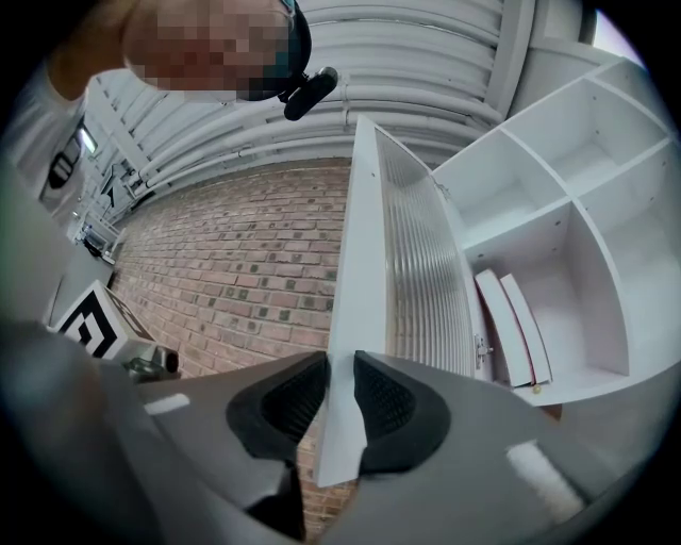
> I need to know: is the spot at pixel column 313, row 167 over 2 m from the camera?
nope
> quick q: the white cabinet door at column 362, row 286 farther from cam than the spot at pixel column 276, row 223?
nope
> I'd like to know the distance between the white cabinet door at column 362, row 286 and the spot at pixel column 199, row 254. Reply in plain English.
Roughly 1.005 m.
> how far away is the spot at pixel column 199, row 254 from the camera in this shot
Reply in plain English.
Around 0.723 m.
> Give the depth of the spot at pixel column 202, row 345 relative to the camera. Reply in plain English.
Roughly 0.502 m.
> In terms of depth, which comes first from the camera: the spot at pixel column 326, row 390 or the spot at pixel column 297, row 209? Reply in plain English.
The spot at pixel column 326, row 390 is closer to the camera.
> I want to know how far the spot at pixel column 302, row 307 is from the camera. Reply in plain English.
Around 0.559 m.
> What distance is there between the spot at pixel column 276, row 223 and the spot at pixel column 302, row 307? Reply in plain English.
0.466 m
